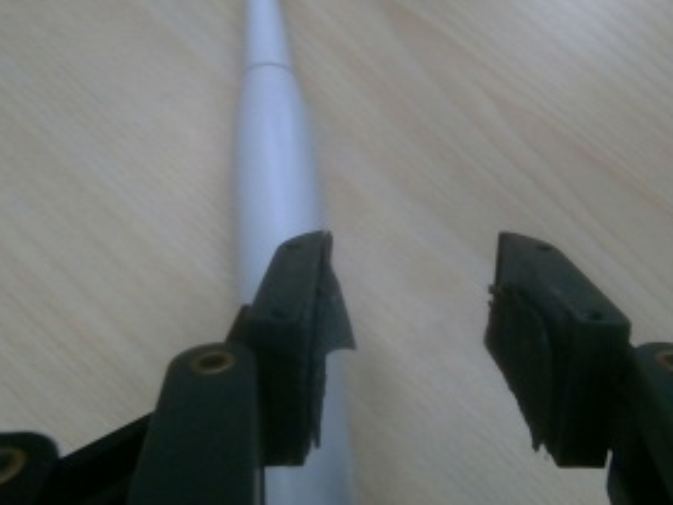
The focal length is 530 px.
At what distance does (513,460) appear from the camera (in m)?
0.150

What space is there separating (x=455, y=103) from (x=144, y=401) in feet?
0.446

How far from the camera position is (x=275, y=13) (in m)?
0.181

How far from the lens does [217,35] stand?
18.0cm

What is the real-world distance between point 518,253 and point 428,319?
0.245 ft

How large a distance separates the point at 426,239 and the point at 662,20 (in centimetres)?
14.0

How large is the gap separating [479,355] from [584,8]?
5.71 inches

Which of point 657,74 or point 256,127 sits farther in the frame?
point 657,74

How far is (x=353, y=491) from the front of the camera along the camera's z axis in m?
0.138

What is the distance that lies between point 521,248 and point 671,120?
146 mm

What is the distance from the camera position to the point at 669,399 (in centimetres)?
5.9

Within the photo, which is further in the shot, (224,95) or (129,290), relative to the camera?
(224,95)

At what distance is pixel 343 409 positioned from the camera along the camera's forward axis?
14.7 cm

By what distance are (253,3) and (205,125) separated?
0.049 meters

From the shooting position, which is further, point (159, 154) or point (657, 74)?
point (657, 74)

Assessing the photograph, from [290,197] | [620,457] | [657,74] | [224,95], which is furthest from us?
[657,74]

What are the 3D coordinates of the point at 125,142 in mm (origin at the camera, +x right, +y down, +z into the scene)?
(-65, -34, 166)

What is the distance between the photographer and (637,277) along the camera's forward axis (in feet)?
0.556

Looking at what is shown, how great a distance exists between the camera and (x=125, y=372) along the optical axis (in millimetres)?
147

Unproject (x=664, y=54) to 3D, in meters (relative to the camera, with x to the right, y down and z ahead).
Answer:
(0.129, -0.078, 0.197)

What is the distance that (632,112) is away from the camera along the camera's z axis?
188 mm

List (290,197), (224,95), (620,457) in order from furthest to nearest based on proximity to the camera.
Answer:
(224,95), (290,197), (620,457)

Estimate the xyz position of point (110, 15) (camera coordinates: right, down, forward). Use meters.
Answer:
(-0.075, -0.079, 0.178)
